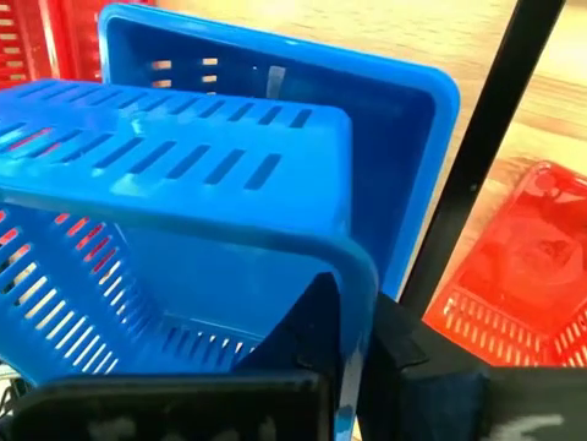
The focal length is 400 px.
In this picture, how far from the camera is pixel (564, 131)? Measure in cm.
26.2

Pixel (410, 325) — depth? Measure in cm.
7.4

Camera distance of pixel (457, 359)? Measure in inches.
2.4

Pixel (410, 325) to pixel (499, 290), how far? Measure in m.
0.297

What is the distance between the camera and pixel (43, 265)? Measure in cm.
15.1

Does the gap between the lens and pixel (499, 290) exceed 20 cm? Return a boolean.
True

